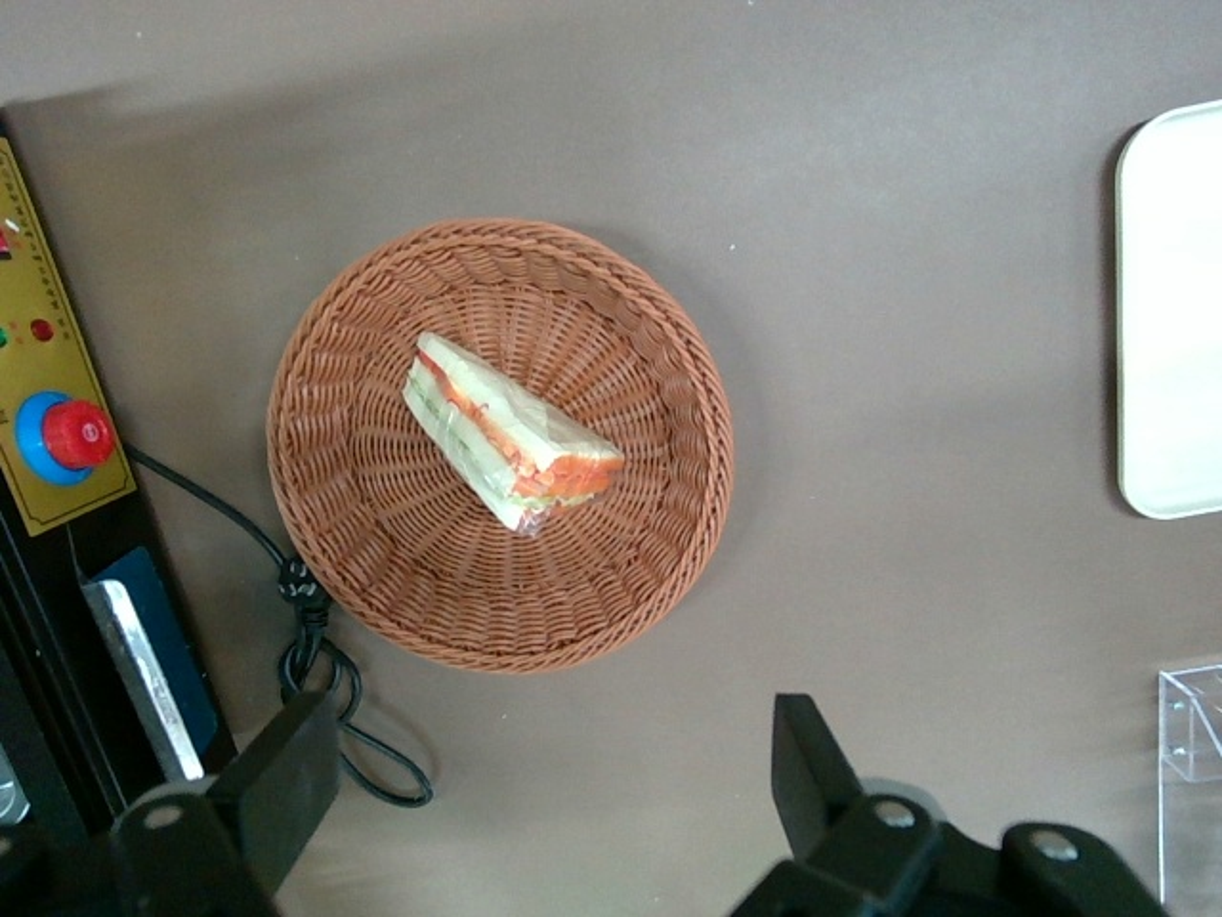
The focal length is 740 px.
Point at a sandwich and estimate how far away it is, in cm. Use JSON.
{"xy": [508, 436], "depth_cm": 40.1}
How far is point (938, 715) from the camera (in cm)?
56.6
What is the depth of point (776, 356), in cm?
49.7
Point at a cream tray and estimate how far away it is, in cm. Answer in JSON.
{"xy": [1177, 325], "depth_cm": 48.1}
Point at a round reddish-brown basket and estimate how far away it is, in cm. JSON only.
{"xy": [495, 642], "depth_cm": 50.9}
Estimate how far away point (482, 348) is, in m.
0.481
